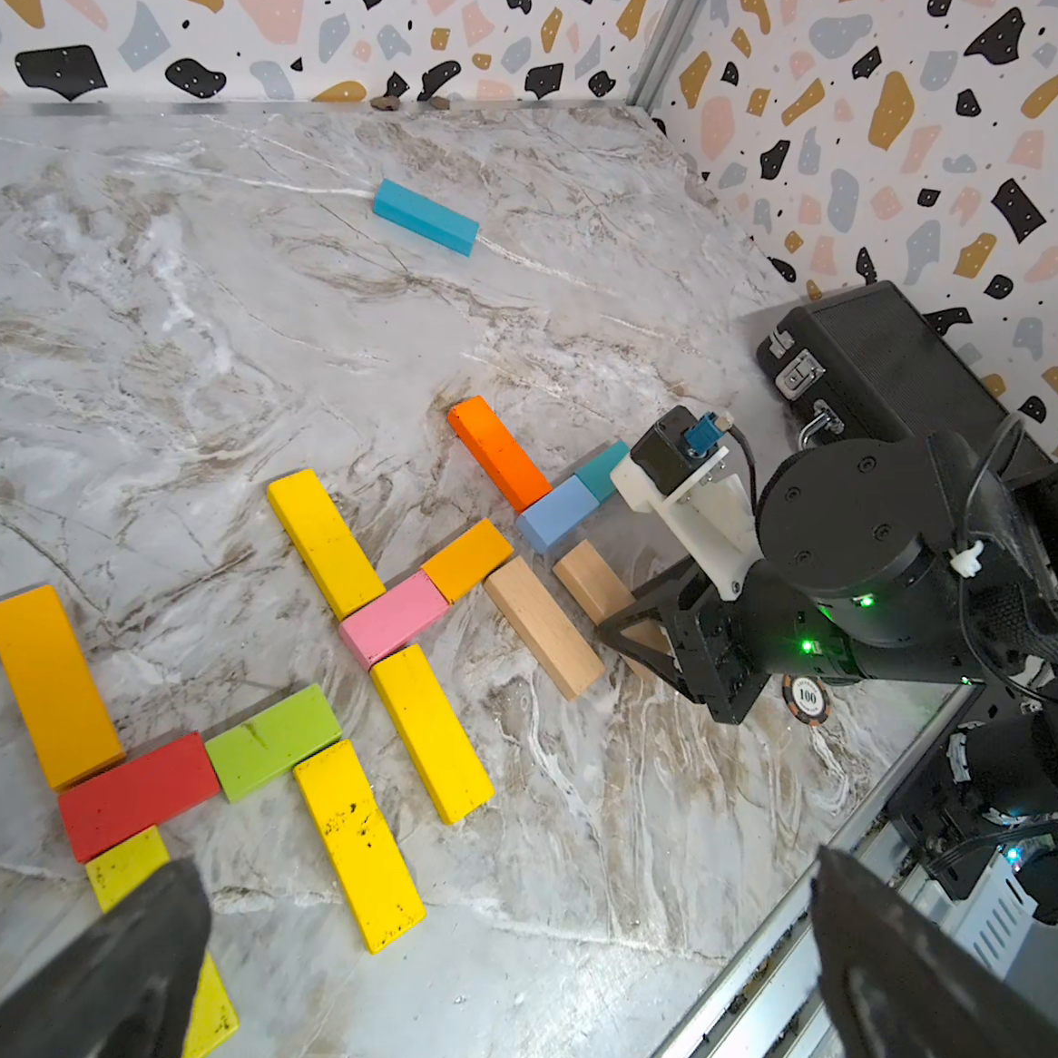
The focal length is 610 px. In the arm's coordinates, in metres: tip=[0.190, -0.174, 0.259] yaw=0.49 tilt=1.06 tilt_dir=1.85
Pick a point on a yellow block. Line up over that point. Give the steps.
Yellow block: pixel (386, 906)
Spot straight below the gripper: (329, 923)
Offset right in the picture ~ 0.025 m
Offset up in the picture ~ 0.007 m
Picture right, in the arm's axes = (cos(yaw), sin(yaw)) = (cos(0.49), sin(0.49)) = (0.882, 0.471)
Picture up, in the arm's axes = (-sin(yaw), cos(yaw)) = (-0.471, 0.882)
Move = offset right * picture right + offset up * picture up = 0.025 * (0.882, 0.471) + 0.007 * (-0.471, 0.882) = (0.019, 0.018) m
Target = tip + move = (0.190, -0.174) + (0.019, 0.018) = (0.209, -0.156) m
Length of the move = sqrt(0.019**2 + 0.018**2) = 0.026 m
Already lined up (within 0.02 m)? 0.026 >= 0.02, so no
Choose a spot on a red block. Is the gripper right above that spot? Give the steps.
Red block: pixel (151, 788)
Spot straight below the gripper: (329, 923)
Offset right in the picture ~ -0.089 m
Offset up in the picture ~ 0.051 m
Picture right, in the arm's axes = (cos(yaw), sin(yaw)) = (cos(0.49), sin(0.49)) = (0.882, 0.471)
Picture up, in the arm's axes = (-sin(yaw), cos(yaw)) = (-0.471, 0.882)
Move = offset right * picture right + offset up * picture up = -0.089 * (0.882, 0.471) + 0.051 * (-0.471, 0.882) = (-0.103, 0.003) m
Target = tip + move = (0.190, -0.174) + (-0.103, 0.003) = (0.087, -0.171) m
Length of the move = sqrt((-0.103)**2 + 0.003**2) = 0.103 m
Lined up (within 0.02 m)? 0.103 >= 0.02, so no
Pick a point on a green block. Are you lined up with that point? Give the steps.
Green block: pixel (259, 750)
Spot straight below the gripper: (329, 923)
Offset right in the picture ~ -0.045 m
Offset up in the picture ~ 0.069 m
Picture right, in the arm's axes = (cos(yaw), sin(yaw)) = (cos(0.49), sin(0.49)) = (0.882, 0.471)
Picture up, in the arm's axes = (-sin(yaw), cos(yaw)) = (-0.471, 0.882)
Move = offset right * picture right + offset up * picture up = -0.045 * (0.882, 0.471) + 0.069 * (-0.471, 0.882) = (-0.072, 0.040) m
Target = tip + move = (0.190, -0.174) + (-0.072, 0.040) = (0.118, -0.134) m
Length of the move = sqrt((-0.072)**2 + 0.040**2) = 0.082 m
Lined up (within 0.02 m)? 0.082 >= 0.02, so no
